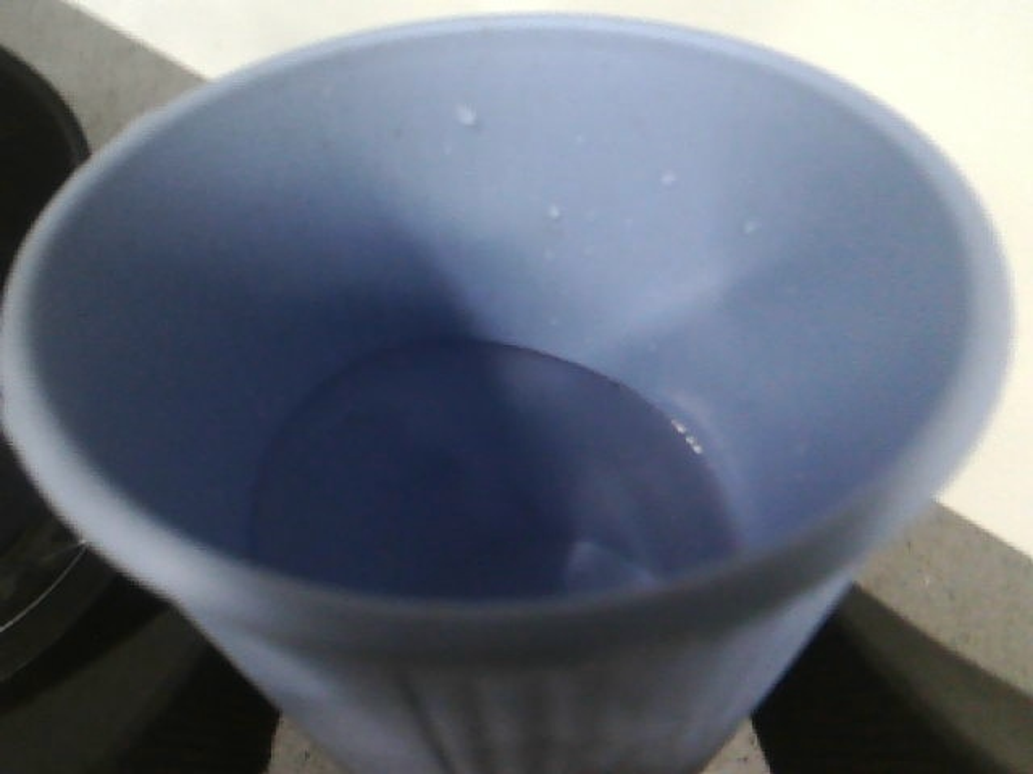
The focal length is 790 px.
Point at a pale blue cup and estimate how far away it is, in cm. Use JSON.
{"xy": [672, 210], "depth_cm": 10.4}
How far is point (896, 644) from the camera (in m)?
0.078
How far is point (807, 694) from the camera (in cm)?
7.3
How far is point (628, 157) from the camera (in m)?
0.102
